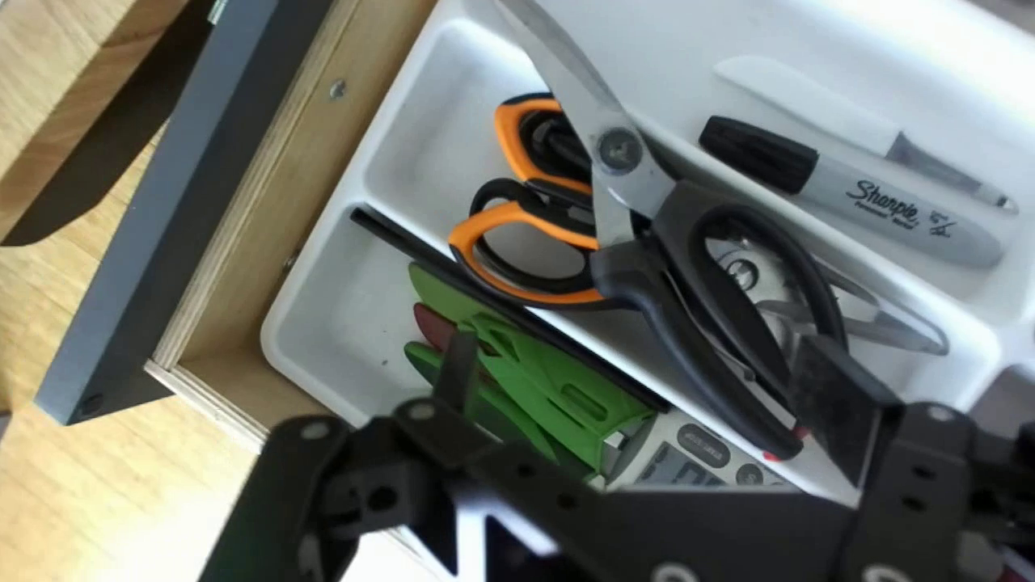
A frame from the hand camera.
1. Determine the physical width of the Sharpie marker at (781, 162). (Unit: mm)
about 22 millimeters
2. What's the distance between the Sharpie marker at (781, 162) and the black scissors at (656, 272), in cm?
about 9 centimeters
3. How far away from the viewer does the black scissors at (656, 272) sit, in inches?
about 9 inches
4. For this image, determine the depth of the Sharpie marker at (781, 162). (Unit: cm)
about 27 centimeters
